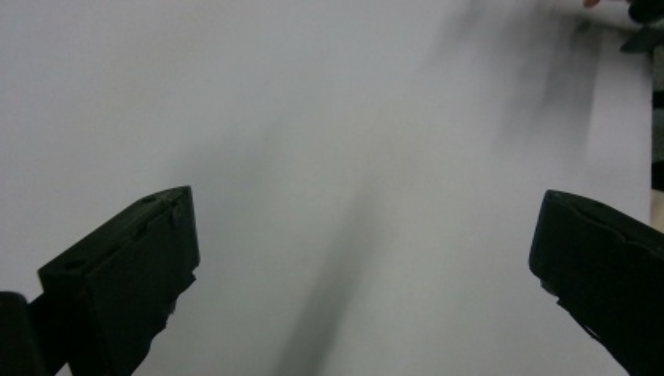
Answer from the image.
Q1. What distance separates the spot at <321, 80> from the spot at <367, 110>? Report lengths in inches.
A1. 1.6 in

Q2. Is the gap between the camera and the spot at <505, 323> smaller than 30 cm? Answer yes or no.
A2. yes

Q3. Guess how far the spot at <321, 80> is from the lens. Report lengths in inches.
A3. 9.8 in

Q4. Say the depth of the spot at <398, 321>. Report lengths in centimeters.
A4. 18.7 cm

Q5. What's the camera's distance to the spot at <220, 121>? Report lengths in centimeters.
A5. 22.4 cm

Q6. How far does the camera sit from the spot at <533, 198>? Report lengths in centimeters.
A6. 23.0 cm

